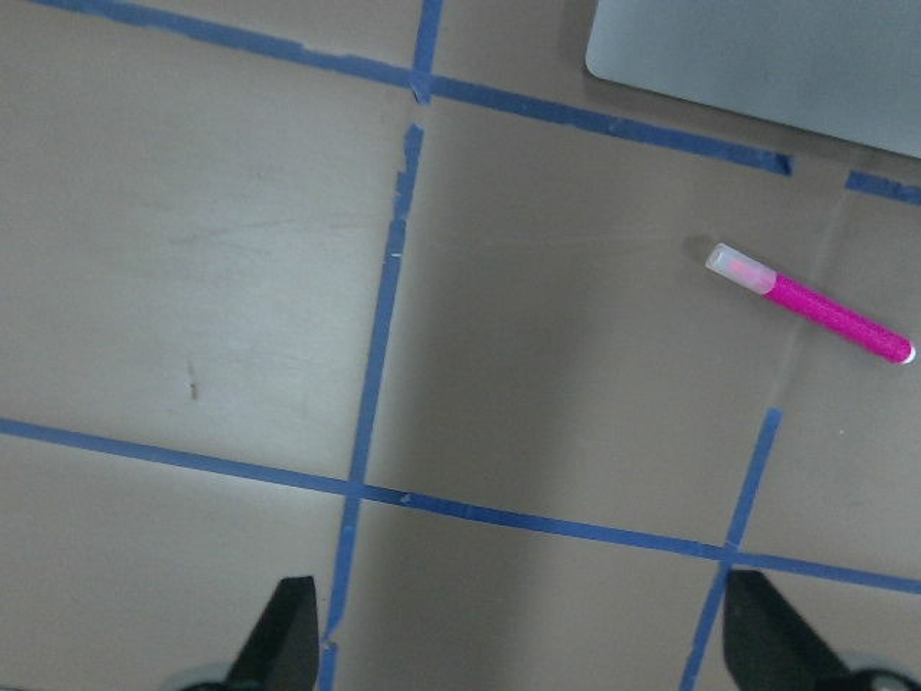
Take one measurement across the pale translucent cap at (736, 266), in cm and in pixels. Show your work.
True span ≈ 4.0 cm
Edges: (712, 253), (773, 286)
Span in the image = sqrt((773 - 712)^2 + (286 - 253)^2) = 69 px
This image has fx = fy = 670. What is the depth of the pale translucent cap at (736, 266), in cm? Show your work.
Distance from the camera = focal length * true span / span in the image = 670 * 4.0 / 69 = 38.8 cm
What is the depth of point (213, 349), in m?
0.396
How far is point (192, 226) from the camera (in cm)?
37.8
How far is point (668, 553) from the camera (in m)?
0.435
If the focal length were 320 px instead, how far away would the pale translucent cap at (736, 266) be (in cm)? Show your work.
Distance from the camera = focal length * true span / span in the image = 320 * 4.0 / 69 = 18.6 cm
